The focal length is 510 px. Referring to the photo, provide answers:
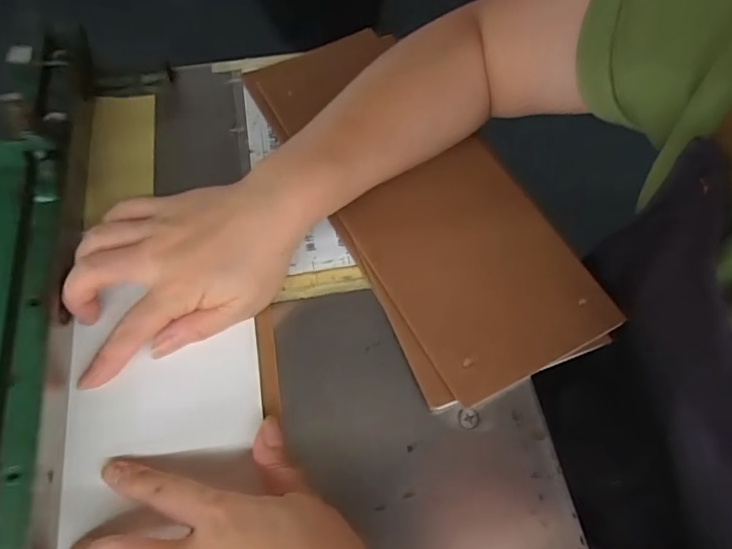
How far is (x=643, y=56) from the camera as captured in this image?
0.25m

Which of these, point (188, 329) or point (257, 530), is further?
point (188, 329)

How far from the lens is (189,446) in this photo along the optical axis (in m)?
0.28

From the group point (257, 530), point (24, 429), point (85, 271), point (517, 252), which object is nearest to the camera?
point (257, 530)

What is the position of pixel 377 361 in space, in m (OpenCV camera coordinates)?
(0.007, 0.054, 0.310)

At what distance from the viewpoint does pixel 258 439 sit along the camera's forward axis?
0.27 metres

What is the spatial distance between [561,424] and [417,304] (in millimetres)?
190

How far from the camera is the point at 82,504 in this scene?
10.35 inches

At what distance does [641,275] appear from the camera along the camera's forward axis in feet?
0.97

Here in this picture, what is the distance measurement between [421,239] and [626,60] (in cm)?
14.7

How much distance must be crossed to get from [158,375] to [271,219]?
0.12m

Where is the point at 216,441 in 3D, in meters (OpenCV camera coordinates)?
(-0.085, 0.095, 0.282)

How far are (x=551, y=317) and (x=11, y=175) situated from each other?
0.34 metres

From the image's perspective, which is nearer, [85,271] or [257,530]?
[257,530]

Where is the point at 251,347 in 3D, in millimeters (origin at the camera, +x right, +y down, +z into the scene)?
(-70, 45, 306)

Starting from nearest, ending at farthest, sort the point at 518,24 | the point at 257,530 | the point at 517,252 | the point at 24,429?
the point at 257,530, the point at 24,429, the point at 518,24, the point at 517,252

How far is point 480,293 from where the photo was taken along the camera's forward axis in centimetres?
32.4

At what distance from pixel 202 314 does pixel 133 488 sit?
9.9 centimetres

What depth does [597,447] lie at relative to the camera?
37.4 cm

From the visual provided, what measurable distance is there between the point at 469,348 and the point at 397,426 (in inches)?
2.47

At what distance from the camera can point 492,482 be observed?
10.99 inches

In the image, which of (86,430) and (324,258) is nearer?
(86,430)

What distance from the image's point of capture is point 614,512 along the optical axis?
14.80 inches
